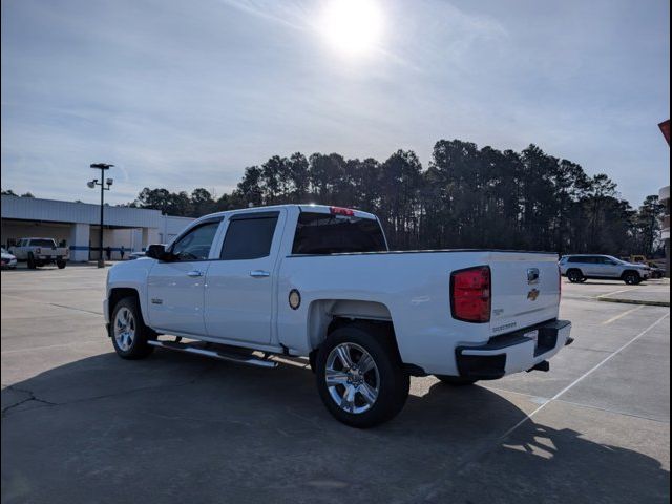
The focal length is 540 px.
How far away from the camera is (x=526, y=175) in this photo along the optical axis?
77.5 m

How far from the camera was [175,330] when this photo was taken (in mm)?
6488

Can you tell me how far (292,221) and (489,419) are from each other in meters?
2.71

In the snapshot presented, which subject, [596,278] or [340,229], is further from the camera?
[596,278]

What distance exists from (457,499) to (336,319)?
2189 mm

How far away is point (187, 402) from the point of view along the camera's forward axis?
208 inches

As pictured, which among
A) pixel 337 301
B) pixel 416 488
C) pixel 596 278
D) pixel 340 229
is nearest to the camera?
pixel 416 488

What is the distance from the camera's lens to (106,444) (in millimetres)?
4129

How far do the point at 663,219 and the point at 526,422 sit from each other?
351cm

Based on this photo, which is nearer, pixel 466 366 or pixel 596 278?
pixel 466 366

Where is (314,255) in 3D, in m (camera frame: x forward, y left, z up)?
(5.12, 0.20, -0.03)

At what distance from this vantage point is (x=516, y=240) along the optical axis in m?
66.8

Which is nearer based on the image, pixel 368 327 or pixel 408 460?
pixel 408 460

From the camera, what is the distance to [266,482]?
3574 millimetres

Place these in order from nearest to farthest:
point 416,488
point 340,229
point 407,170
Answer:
point 416,488
point 340,229
point 407,170

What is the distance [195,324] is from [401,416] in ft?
8.52

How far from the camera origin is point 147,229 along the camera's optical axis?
5659cm

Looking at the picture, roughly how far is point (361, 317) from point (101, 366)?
12.0ft

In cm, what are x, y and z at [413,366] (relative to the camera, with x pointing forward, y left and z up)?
(444, -63, -94)

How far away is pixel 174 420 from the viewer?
473 centimetres

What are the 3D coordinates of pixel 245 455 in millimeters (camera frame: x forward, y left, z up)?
(4004, 671, -1502)

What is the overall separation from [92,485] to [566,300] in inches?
679

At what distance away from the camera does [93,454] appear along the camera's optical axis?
394cm
